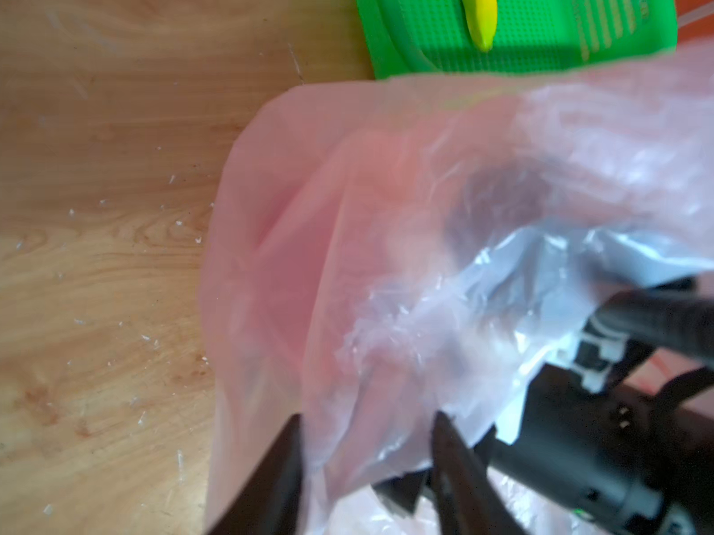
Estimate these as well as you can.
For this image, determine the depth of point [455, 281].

Approx. 9.2cm

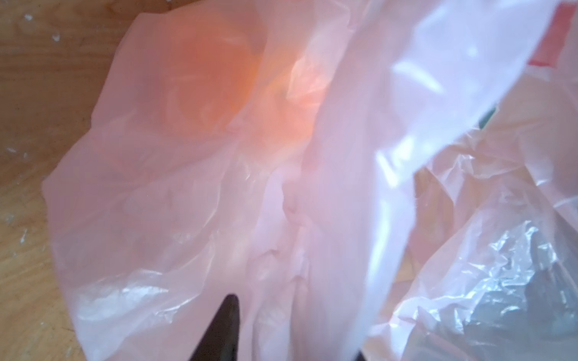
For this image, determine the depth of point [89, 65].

Approx. 16.5cm

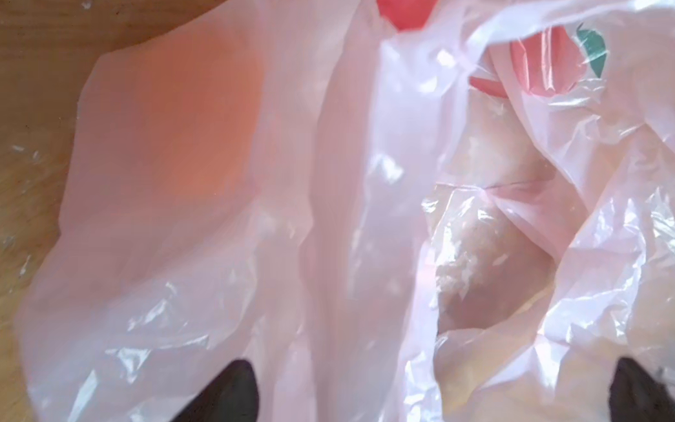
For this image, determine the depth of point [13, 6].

Approx. 24.1cm

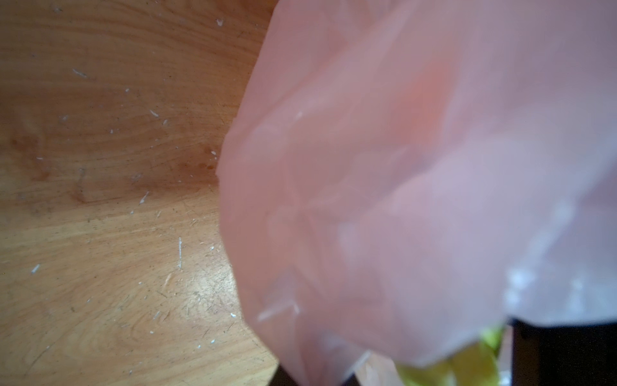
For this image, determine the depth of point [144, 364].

Approx. 15.8cm

